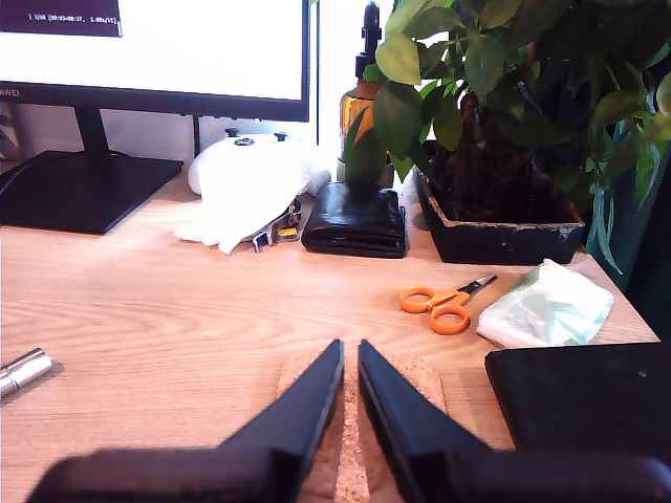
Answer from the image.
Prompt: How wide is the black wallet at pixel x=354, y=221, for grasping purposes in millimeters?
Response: 90

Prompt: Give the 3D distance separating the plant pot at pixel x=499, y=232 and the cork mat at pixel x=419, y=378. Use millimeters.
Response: 162

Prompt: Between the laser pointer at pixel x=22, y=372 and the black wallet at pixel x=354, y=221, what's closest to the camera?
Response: laser pointer

